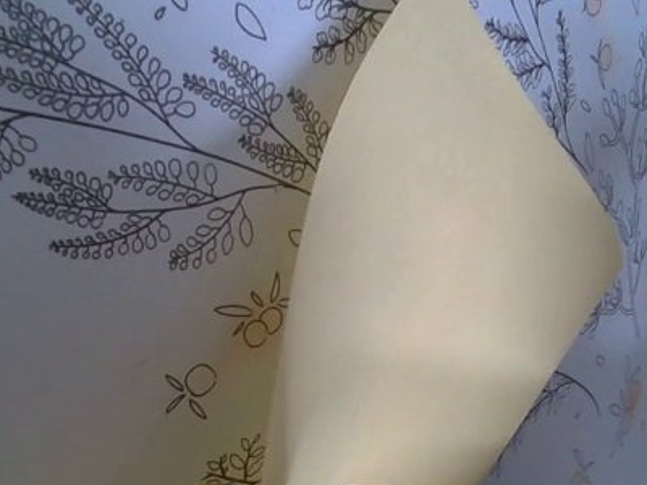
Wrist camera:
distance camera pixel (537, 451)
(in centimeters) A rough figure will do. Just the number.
19
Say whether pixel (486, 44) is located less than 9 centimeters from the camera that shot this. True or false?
false
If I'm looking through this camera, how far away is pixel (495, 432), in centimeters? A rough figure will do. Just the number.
15
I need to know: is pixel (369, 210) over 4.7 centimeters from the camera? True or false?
true
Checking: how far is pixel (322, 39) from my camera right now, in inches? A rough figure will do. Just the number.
4
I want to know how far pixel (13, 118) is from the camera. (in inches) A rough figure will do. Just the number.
3
